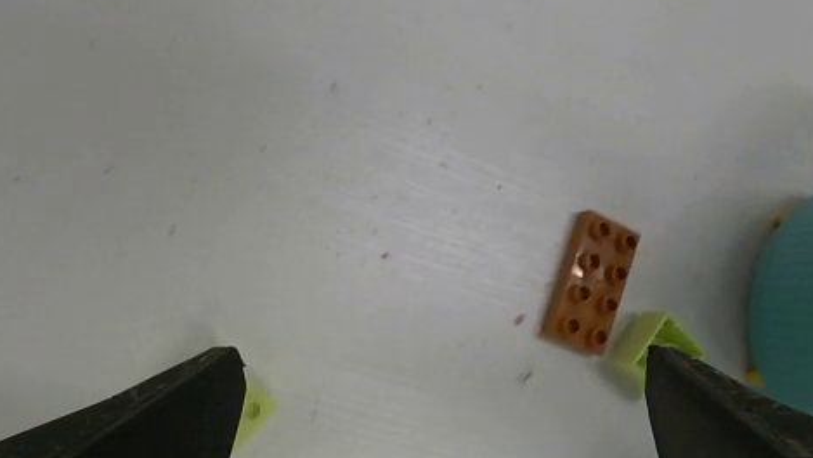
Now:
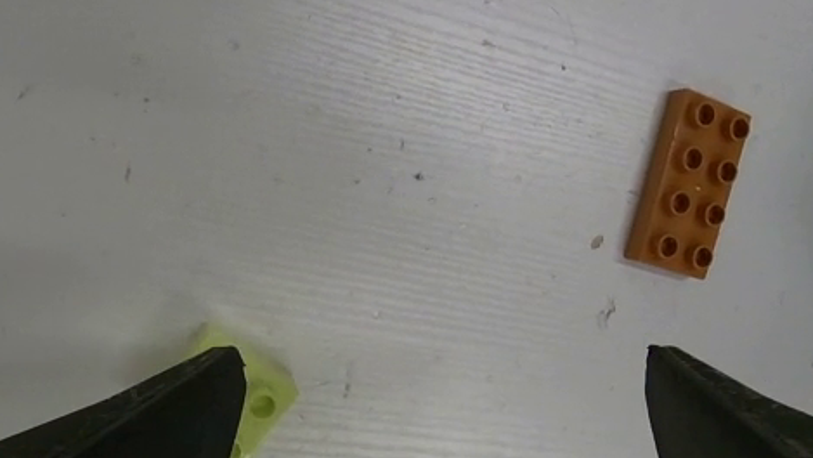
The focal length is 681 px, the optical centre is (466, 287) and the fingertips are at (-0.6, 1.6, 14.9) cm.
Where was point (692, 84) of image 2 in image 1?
[594, 207]
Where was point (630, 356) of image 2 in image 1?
[544, 412]
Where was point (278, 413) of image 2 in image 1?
[259, 422]
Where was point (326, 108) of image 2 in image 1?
[323, 200]
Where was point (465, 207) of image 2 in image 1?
[419, 282]
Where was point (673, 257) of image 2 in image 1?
[576, 335]
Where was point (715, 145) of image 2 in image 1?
[611, 253]
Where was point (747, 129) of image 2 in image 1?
[636, 243]
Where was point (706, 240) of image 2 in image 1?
[603, 324]
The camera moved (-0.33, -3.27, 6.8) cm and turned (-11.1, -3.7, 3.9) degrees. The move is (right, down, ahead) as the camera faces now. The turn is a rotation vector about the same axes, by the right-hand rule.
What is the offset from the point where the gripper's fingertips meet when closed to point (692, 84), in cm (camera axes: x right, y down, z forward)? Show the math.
Same point in image 1: (594, 207)
Lens distortion: small
Corrected for the turn = (594, 207) rotated by (11.1, 3.7, -3.9) degrees = (636, 55)
Shift in x = 636 − 692 = -56 px
Pixels from centre = 636 − 466 = 170 px
Depth = (focal length × move right − pixels from centre × move ahead) ÷ shift = (681 × (-0.33) − 170 × 6.8) ÷ (-56) = (-224.73 − 1156) ÷ (-56) = -1380.73 ÷ (-56) = 24.7 cm
Right of the camera = (x − centre x) × depth ÷ focal length = (692 − 466) × 24.7 ÷ 681 = 8.2 cm
Down from the camera = (y − centre y) × depth ÷ focal length = (84 − 287) × 24.7 ÷ 681 = -7.4 cm
Offset = (right, down, depth) − fingertips = (8.2, -7.4, 24.7) − (-0.6, 1.6, 14.9) = (8.8, -9.0, 9.8) cm
Between the fingers? no
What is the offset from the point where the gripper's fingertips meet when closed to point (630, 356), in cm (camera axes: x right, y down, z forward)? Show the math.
Same point in image 1: (544, 412)
Lens distortion: small
Corrected for the turn = (544, 412) rotated by (11.1, 3.7, -3.9) degrees = (591, 272)
Shift in y = 272 − 356 = -84 px
Pixels from centre = 272 − 287 = -15 px
Depth = (focal length × move down − pixels from centre × move ahead) ÷ shift = (681 × (-3.27) − (-15) × 6.8) ÷ (-84) = (-2226.87 − (-102)) ÷ (-84) = -2124.87 ÷ (-84) = 25.3 cm
Right of the camera = (x − centre x) × depth ÷ focal length = (630 − 466) × 25.3 ÷ 681 = 6.1 cm
Down from the camera = (y − centre y) × depth ÷ focal length = (356 − 287) × 25.3 ÷ 681 = 2.6 cm
Offset = (right, down, depth) − fingertips = (6.1, 2.6, 25.3) − (-0.6, 1.6, 14.9) = (6.7, 1.0, 10.4) cm
Between the fingers? no
